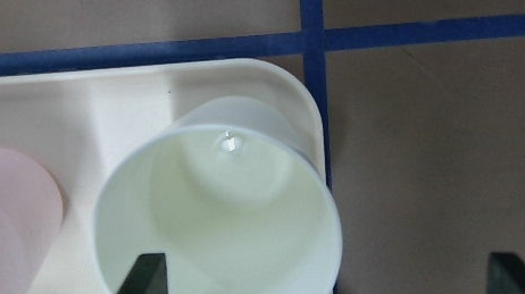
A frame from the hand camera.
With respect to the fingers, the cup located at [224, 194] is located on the left.
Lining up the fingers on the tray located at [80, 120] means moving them 107 millimeters to the left and 28 millimeters up.
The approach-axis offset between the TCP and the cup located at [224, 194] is 84 millimeters.
